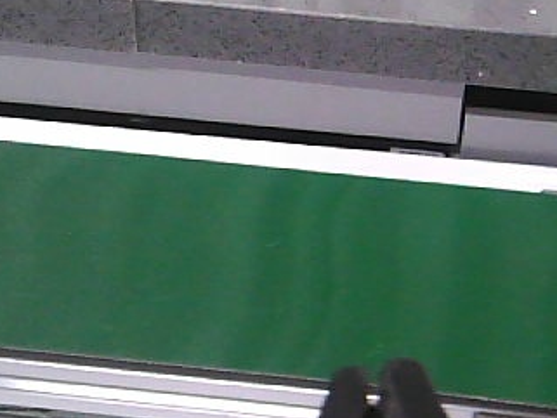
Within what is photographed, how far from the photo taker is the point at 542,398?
269 millimetres

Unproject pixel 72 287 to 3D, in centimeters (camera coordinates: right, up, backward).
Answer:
(-7.5, -2.9, -32.5)

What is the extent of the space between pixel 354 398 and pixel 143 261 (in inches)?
9.73

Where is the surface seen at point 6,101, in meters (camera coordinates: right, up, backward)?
(-0.191, 0.076, -0.630)

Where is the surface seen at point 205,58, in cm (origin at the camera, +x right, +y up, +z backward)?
(-4.8, 10.1, -57.7)

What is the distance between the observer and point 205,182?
0.397 metres

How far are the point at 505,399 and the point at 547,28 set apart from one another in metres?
0.338

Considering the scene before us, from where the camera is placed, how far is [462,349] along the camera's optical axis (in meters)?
0.291

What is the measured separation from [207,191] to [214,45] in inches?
8.11

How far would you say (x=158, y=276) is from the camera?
1.084 ft

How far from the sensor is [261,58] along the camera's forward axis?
569mm

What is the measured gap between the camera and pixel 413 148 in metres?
0.601

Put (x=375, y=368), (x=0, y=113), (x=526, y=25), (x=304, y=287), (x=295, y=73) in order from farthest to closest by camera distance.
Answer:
(x=0, y=113) > (x=295, y=73) > (x=526, y=25) > (x=304, y=287) > (x=375, y=368)

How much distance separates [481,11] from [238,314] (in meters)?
0.346

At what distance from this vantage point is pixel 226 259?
342 mm

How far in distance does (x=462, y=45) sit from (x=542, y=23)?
0.194 ft

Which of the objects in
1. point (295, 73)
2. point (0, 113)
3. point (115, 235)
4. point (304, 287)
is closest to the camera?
point (304, 287)

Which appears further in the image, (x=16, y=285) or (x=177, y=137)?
(x=177, y=137)

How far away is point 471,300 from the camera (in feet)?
1.041

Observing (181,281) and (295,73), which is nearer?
(181,281)

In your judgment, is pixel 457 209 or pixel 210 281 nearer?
pixel 210 281

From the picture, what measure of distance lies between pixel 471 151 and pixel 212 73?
0.617 ft

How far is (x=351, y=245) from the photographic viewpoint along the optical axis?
35.1cm
